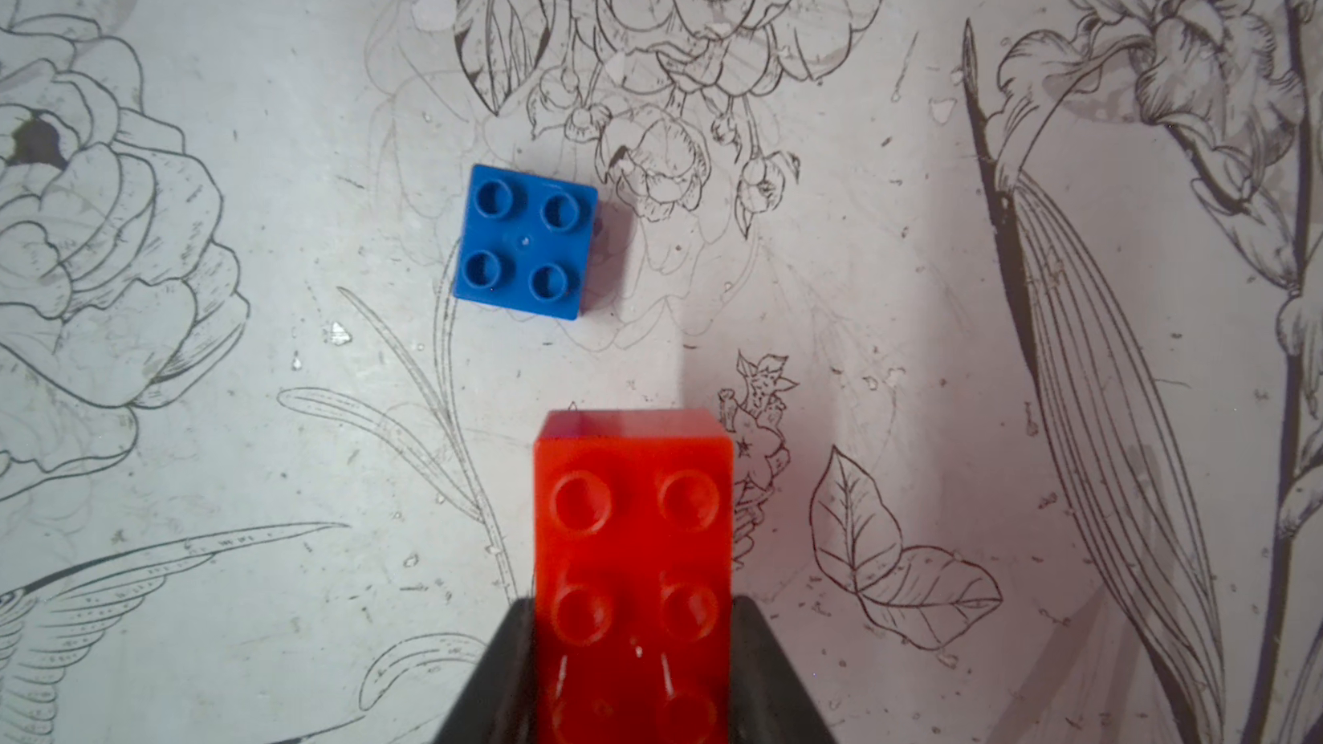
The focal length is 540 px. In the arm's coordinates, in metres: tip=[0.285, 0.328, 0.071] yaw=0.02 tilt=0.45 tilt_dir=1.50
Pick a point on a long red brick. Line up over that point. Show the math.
Long red brick: pixel (633, 517)
Spot straight below the gripper: (636, 630)
Offset right in the picture ≈ -0.002 m
Offset up in the picture ≈ 0.023 m
Picture right, in the arm's axes = (cos(yaw), sin(yaw)) = (cos(0.02), sin(0.02)) = (1.000, 0.020)
Picture up, in the arm's axes = (-sin(yaw), cos(yaw)) = (-0.020, 1.000)
Move = offset right × picture right + offset up × picture up = -0.002 × (1.000, 0.020) + 0.023 × (-0.020, 1.000) = (-0.002, 0.023) m
Goal = tip + move = (0.285, 0.328) + (-0.002, 0.023) = (0.283, 0.351) m
Length of the move = √((-0.002)² + 0.023²) = 0.023 m
Lined up before moving (within 0.02 m)? 0.023 ≥ 0.02, so no
